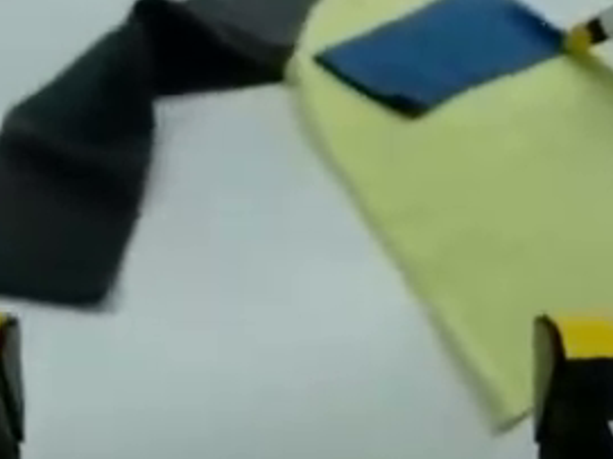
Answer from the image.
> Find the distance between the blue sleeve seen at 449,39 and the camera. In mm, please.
Roughly 379 mm from the viewpoint.
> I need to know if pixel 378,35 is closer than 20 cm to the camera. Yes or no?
no
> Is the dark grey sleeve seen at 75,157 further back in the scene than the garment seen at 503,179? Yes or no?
no
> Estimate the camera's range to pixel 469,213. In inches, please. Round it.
The depth is 10 in.
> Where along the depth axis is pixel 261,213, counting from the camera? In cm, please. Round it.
I'd say 24 cm.
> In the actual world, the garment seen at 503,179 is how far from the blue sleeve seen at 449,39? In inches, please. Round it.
~6 in
